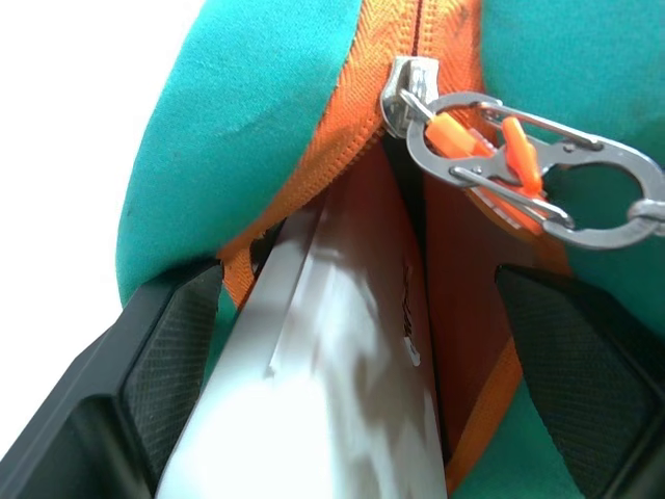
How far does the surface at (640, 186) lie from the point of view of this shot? ~6.5 cm
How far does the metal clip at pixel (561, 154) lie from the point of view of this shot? ~6.9 cm
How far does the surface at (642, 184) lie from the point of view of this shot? ~6.4 cm
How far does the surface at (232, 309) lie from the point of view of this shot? ~10.0 cm
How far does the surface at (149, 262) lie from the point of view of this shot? ~8.2 cm
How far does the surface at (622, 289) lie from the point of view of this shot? ~7.2 cm
